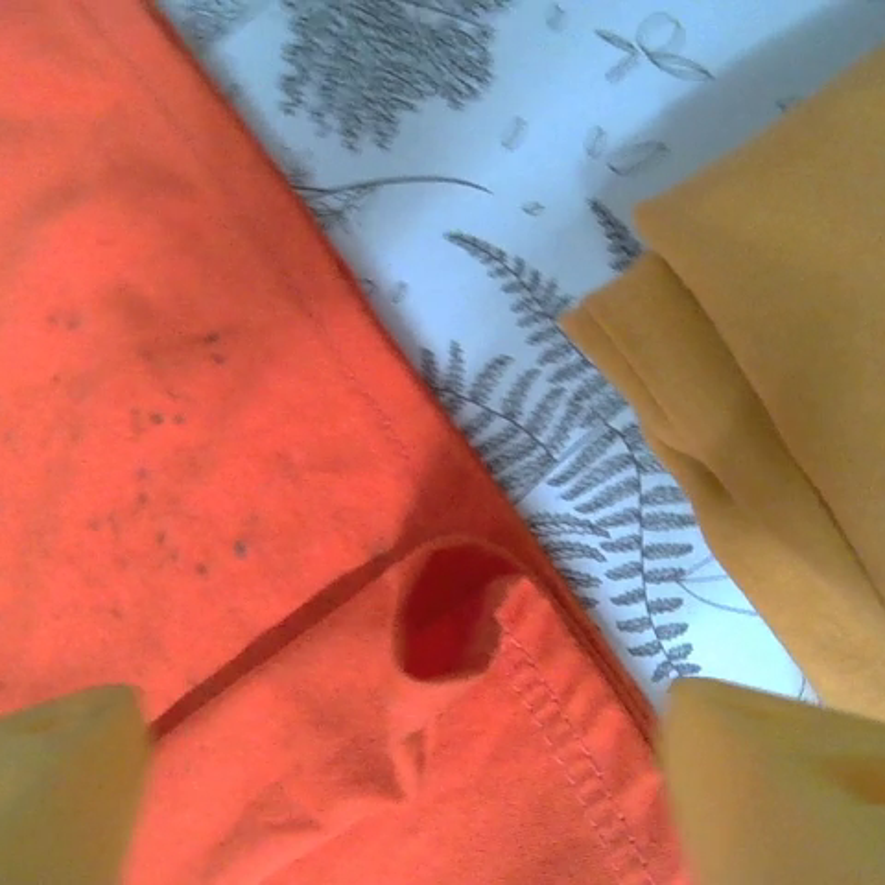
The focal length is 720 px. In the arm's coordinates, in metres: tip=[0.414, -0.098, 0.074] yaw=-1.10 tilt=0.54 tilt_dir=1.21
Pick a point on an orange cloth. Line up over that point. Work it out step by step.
Orange cloth: pixel (106, 452)
Going straight down, the gripper lands at: (505, 604)
Offset right in the picture ≈ -0.101 m
Offset up in the picture ≈ 0.030 m
Picture right, in the arm's axes = (cos(yaw), sin(yaw)) = (cos(-1.10), sin(-1.10)) = (0.454, -0.891)
Picture up, in the arm's axes = (-sin(yaw), cos(yaw)) = (0.891, 0.454)
Move = offset right × picture right + offset up × picture up = -0.101 × (0.454, -0.891) + 0.030 × (0.891, 0.454) = (-0.019, 0.104) m
Goal = tip + move = (0.414, -0.098) + (-0.019, 0.104) = (0.395, 0.006) m
Length of the move = √((-0.019)² + 0.104²) = 0.106 m
Lined up to begin with (within 0.02 m)? 0.106 ≥ 0.02, so no
